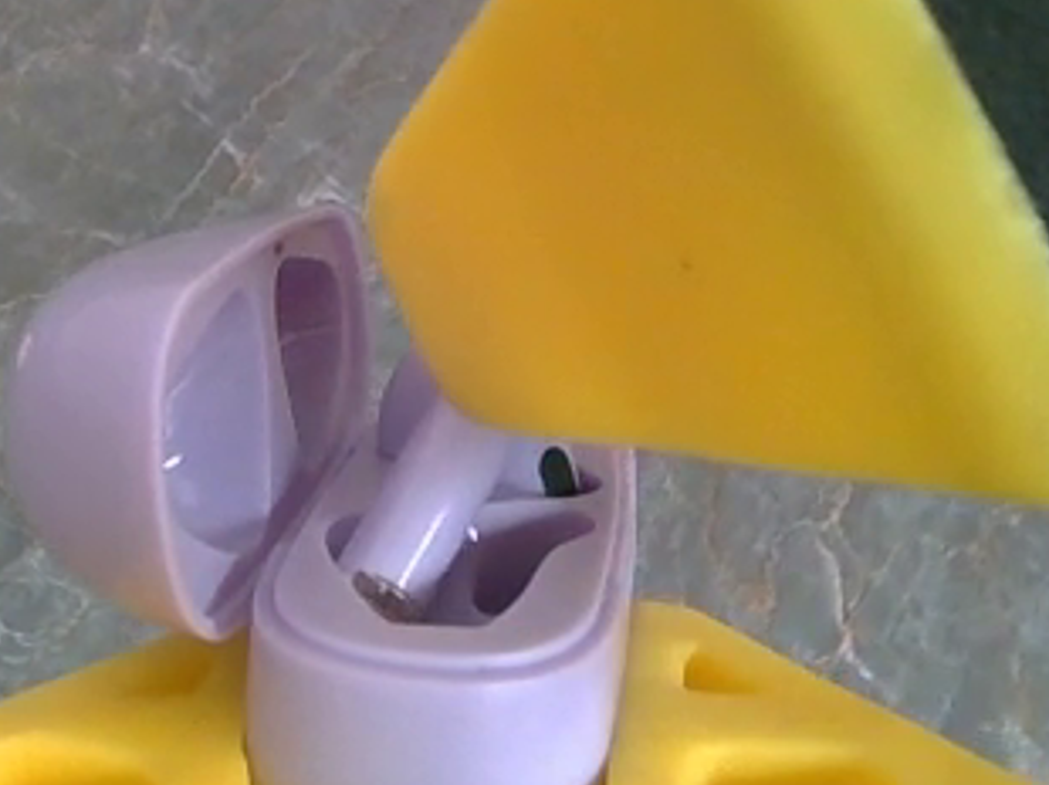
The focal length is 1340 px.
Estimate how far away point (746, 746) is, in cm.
6.9
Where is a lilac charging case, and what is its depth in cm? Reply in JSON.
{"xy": [201, 455], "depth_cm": 7.5}
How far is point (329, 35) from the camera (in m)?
0.45
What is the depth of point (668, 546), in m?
0.35
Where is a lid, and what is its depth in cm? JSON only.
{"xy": [191, 377], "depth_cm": 7.4}
